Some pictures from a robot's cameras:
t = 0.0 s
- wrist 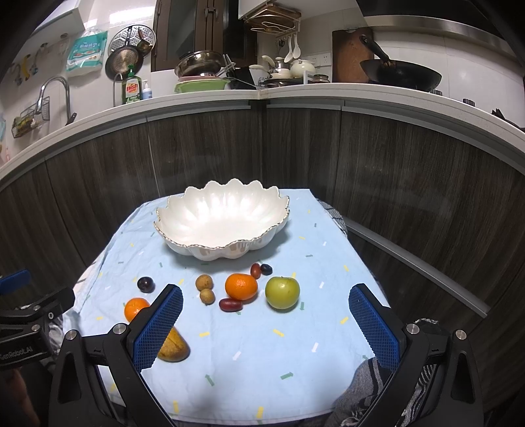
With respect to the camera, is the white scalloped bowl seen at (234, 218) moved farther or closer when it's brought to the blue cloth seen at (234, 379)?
closer
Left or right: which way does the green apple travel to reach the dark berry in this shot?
left
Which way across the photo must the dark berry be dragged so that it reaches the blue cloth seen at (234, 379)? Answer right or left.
right
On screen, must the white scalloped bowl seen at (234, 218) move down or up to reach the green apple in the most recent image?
down
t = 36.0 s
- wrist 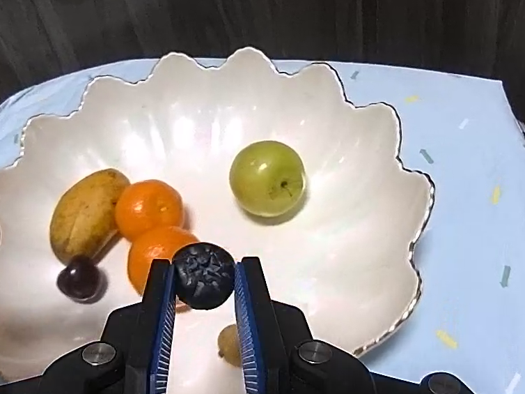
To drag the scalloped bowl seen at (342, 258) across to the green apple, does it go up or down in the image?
up
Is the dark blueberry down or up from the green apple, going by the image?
down
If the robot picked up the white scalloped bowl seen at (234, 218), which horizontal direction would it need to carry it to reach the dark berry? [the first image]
left
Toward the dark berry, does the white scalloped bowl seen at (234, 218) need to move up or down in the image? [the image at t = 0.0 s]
down
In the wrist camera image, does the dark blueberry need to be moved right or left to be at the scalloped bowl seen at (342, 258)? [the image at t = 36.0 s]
right
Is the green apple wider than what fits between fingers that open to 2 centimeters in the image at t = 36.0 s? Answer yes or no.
yes
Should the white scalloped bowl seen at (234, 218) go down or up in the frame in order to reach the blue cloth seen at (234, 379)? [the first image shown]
down
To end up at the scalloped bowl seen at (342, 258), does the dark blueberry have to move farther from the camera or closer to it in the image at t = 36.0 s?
farther
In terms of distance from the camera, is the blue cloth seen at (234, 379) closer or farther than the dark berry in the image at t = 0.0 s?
closer
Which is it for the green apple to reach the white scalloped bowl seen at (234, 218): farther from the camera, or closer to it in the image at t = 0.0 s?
farther
